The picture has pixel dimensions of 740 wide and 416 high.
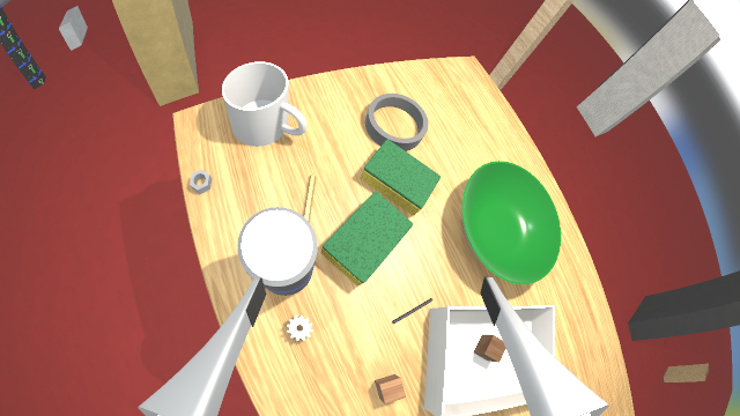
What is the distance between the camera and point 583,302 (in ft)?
1.37

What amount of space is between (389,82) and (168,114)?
1146 mm

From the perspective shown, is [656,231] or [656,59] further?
[656,231]

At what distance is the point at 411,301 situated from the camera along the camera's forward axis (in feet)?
1.18

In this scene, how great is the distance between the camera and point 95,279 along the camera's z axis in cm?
80.0

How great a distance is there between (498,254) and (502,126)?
24.7 cm

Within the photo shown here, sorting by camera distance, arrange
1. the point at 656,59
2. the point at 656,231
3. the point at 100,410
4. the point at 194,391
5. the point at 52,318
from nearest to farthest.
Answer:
the point at 194,391 < the point at 100,410 < the point at 52,318 < the point at 656,59 < the point at 656,231

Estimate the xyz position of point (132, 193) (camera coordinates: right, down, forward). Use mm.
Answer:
(-960, -58, 951)

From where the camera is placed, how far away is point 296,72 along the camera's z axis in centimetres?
131.9

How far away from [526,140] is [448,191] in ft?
0.75

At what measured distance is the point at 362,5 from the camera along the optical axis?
5.370 feet

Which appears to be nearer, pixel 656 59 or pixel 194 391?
pixel 194 391

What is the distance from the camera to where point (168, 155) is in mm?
1041

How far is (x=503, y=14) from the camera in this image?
6.785ft

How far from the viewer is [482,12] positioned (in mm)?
1976

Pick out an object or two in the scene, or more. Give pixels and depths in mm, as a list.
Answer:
- can (279, 250): 227 mm
- gear (300, 333): 301 mm
- sponge (367, 238): 338 mm
- block (390, 388): 292 mm
- bin (471, 370): 339 mm

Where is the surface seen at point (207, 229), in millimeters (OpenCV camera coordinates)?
(-200, 26, 333)

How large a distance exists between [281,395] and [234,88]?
1.267 ft
